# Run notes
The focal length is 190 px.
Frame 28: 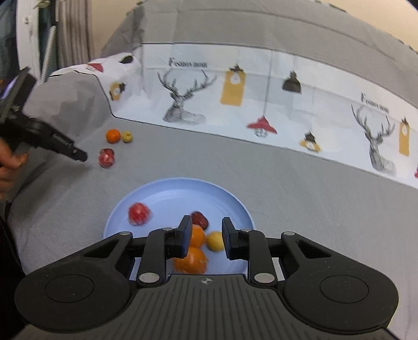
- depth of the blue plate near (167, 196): 30.5 centimeters
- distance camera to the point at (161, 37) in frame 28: 51.7 centimeters
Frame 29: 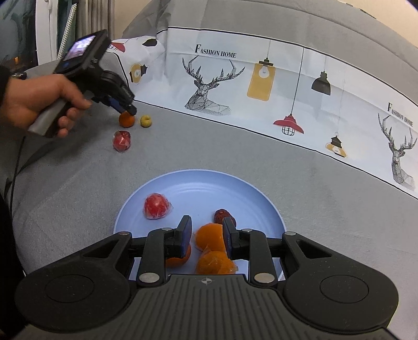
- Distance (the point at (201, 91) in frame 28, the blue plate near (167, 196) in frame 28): 37.7 centimeters
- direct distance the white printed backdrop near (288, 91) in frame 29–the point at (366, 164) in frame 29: 28.7 centimeters
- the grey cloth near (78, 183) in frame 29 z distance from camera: 26.8 centimeters
